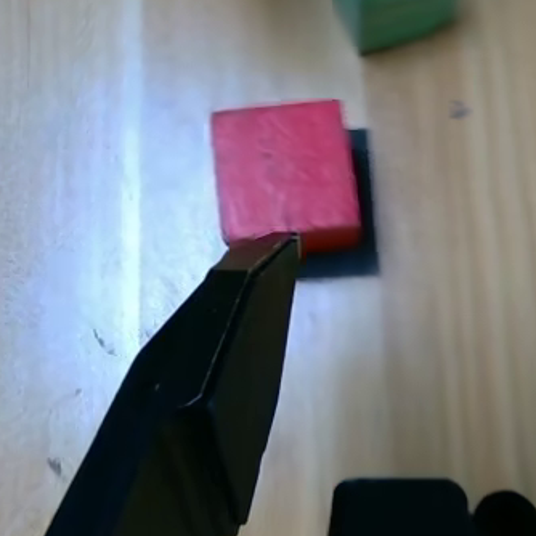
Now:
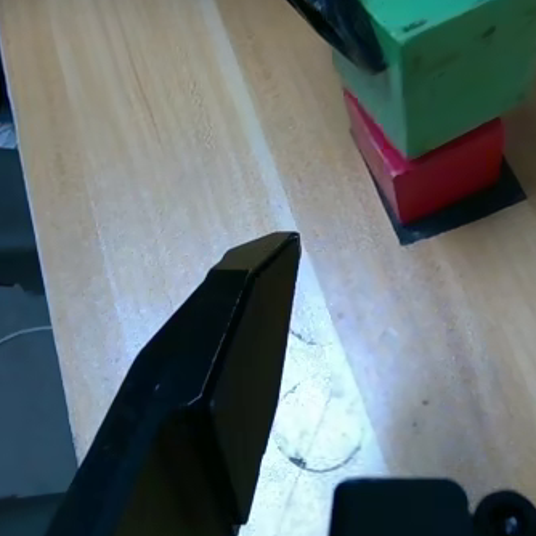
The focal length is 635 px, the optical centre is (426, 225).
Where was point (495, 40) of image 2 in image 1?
moved
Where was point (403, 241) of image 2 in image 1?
hidden
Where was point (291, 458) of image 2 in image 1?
[54, 456]
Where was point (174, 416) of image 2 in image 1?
on the gripper
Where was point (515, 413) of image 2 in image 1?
[278, 483]
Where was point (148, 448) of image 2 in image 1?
on the gripper
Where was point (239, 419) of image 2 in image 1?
on the gripper
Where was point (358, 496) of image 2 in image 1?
on the gripper
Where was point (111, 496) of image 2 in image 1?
on the gripper
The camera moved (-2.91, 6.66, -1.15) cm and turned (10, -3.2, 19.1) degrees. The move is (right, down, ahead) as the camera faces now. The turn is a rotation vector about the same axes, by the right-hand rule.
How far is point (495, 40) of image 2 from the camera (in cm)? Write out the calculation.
Match in image 1: it moved, so can't triangulate
Depth by eye: about 16.1 cm
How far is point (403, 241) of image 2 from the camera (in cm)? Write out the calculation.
Match in image 1: hidden, so can't triangulate
Depth by eye: about 22.5 cm
